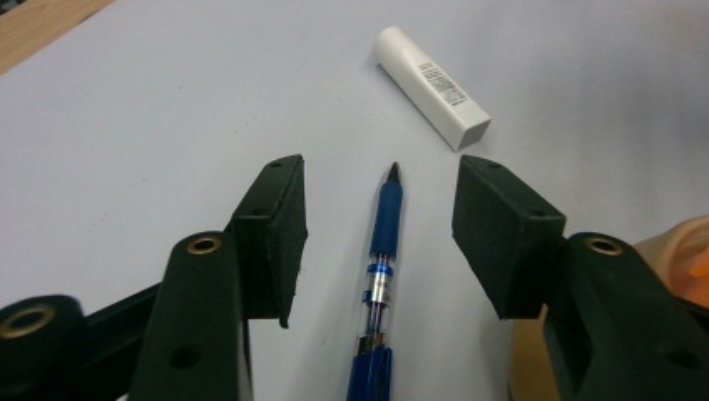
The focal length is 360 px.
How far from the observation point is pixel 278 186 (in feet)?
0.299

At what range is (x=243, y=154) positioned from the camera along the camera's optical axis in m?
0.197

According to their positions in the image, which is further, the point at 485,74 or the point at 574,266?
the point at 485,74

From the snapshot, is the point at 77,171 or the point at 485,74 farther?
the point at 485,74

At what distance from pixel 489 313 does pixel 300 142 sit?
0.422ft

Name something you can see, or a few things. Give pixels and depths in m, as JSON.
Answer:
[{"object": "pen", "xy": [385, 239], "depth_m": 0.161}, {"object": "tube", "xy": [433, 86], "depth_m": 0.201}]

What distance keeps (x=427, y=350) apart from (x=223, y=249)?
104 millimetres

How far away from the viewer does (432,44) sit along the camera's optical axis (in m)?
0.257

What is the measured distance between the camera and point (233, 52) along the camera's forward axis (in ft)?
0.805

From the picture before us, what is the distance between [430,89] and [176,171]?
5.67 inches

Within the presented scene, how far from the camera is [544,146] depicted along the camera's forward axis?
0.677 ft

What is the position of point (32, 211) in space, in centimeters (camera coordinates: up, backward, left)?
(-0.6, -17.4, 15.5)

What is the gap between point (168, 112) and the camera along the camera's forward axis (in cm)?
21.3

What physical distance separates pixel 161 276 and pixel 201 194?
0.044 meters

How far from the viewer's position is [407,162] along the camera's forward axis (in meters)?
0.198

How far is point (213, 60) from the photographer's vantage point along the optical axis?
24.0 cm

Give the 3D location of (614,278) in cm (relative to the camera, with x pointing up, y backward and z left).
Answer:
(-1.4, -6.4, -4.7)

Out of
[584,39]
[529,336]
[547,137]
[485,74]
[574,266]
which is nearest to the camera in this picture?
[574,266]
